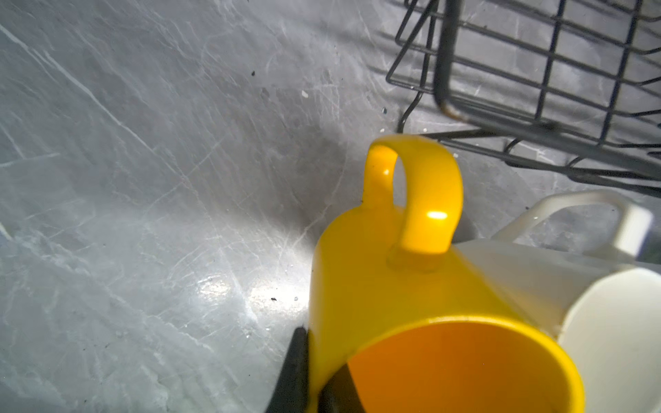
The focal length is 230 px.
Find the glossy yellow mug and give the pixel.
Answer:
[393,286]

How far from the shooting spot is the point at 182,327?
0.18 meters

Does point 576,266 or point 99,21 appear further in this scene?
point 99,21

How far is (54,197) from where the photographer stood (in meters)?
0.16

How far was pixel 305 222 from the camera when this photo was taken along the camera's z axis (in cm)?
19.0

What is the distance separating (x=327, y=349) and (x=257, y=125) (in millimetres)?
155

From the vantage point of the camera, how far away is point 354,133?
7.46 inches

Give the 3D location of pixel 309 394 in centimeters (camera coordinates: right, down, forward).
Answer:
(-0.2, 4.7, 6.2)

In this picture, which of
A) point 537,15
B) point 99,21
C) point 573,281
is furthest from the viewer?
point 537,15

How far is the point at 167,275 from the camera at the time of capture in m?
0.17

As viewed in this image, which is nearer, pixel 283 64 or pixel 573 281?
pixel 573 281

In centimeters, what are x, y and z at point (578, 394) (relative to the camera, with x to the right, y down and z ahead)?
(7.3, 4.8, 6.5)

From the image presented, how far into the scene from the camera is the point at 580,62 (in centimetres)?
21.2

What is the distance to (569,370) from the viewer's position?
0.06 metres

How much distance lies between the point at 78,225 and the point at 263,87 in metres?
0.16

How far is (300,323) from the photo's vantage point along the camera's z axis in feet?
0.65

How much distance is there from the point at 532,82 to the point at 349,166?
16.2cm

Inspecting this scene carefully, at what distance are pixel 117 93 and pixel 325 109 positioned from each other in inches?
5.76
